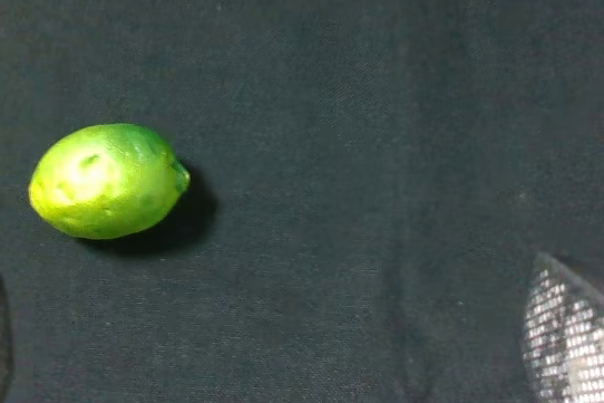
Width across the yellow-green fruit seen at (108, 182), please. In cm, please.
7.4

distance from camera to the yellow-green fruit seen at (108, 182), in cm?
35.9

